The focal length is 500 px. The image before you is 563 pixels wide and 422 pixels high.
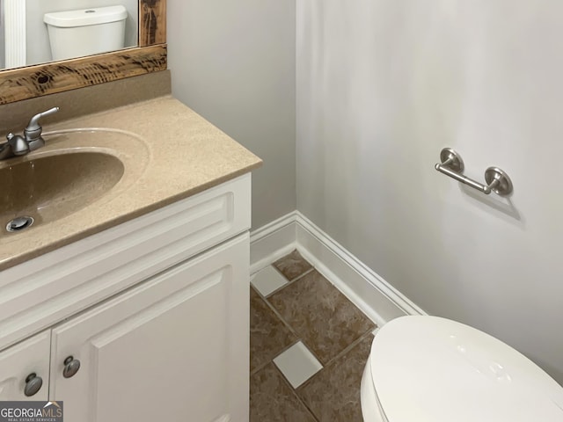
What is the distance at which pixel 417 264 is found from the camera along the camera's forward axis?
1513mm

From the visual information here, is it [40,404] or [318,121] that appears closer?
[40,404]

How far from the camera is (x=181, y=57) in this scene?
1.38m

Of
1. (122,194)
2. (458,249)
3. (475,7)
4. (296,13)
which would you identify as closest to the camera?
(122,194)

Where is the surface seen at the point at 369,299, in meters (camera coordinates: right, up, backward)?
(0.31, -0.31, -1.76)

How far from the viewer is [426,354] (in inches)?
41.4

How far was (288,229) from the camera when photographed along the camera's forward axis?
78.5 inches

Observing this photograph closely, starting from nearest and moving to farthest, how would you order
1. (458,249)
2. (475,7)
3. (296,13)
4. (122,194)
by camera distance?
(122,194) → (475,7) → (458,249) → (296,13)

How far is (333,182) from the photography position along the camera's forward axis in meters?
1.73

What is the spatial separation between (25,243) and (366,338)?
1198mm

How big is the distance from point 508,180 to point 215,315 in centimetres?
74

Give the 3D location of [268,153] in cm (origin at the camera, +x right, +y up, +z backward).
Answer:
(-5, 20, -177)

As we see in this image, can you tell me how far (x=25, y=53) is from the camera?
109 centimetres

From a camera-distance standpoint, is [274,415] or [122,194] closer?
[122,194]

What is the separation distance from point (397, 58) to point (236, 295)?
74 cm

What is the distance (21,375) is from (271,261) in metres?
1.20

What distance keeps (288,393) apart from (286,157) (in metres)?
0.82

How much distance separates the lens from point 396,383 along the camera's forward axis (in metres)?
0.98

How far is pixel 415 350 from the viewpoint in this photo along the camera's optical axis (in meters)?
1.06

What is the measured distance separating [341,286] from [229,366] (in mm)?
725

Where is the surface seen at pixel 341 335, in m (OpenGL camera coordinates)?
(0.21, -0.42, -1.70)

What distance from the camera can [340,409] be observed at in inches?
58.2
